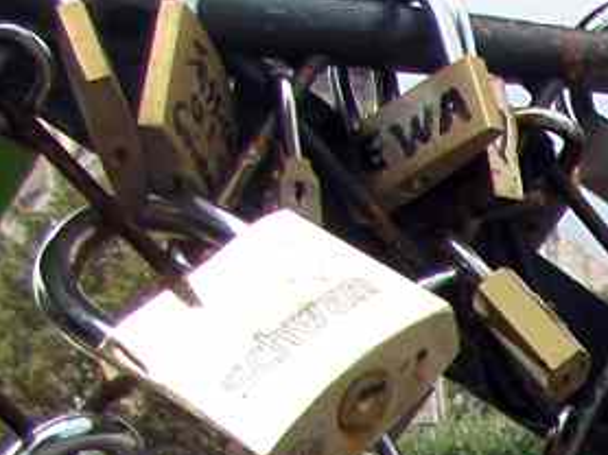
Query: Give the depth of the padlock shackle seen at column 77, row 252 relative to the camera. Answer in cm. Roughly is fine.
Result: 61 centimeters
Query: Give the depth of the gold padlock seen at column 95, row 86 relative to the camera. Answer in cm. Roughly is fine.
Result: 59 centimeters
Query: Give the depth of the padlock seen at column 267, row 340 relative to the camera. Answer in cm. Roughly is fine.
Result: 56 centimeters
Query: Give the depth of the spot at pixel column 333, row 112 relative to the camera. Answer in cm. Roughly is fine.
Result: 69 centimeters
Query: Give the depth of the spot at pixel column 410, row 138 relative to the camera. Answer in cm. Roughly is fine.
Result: 68 centimeters
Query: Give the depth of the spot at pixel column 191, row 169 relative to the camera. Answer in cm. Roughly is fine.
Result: 61 centimeters
